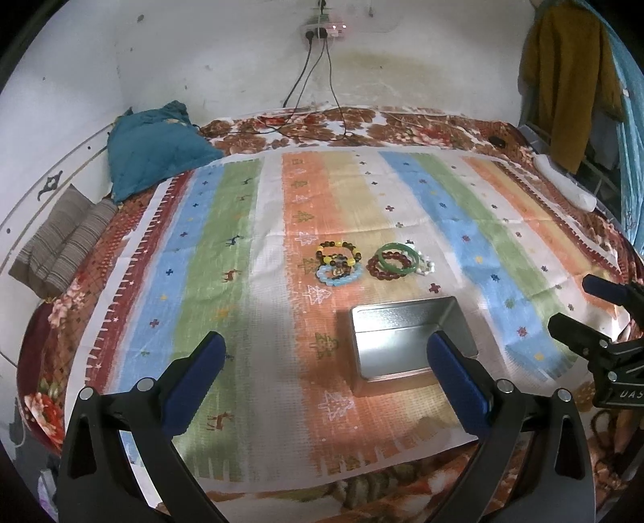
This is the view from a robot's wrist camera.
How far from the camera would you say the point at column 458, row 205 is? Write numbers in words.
Fifty-four centimetres
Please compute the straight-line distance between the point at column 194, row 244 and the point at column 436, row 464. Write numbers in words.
Fifty-two centimetres
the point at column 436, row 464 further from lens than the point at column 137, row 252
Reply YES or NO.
NO
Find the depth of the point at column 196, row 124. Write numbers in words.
Ninety centimetres
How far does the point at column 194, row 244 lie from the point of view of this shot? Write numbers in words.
Forty-five centimetres
